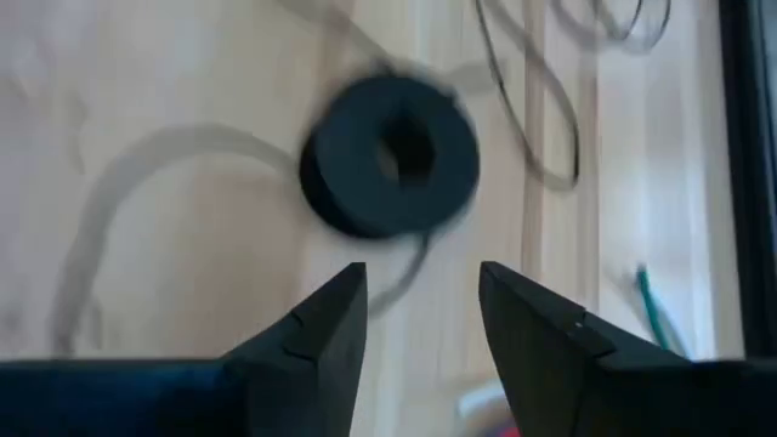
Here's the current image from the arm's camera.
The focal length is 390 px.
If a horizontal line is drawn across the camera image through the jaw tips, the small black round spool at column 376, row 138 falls above it.
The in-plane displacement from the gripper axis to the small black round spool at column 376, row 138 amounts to 1.5 cm to the left and 3.0 cm up.
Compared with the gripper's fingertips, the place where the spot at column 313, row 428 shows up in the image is lower.
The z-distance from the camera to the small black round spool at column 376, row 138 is 14.9 cm.
